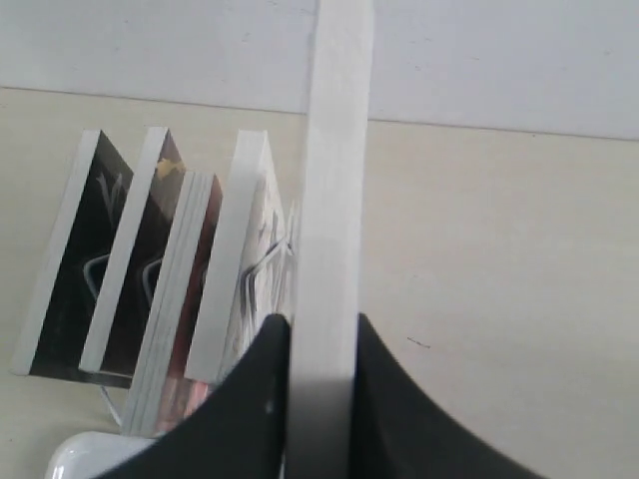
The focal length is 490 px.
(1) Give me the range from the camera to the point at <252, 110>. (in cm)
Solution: 55.7 cm
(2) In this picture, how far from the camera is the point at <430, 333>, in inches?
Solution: 17.9 in
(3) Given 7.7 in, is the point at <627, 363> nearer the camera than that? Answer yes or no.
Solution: No
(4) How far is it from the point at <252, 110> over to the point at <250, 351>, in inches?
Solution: 19.2 in
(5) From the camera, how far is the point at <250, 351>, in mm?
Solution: 96 mm
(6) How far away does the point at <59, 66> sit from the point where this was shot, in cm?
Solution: 52.9 cm
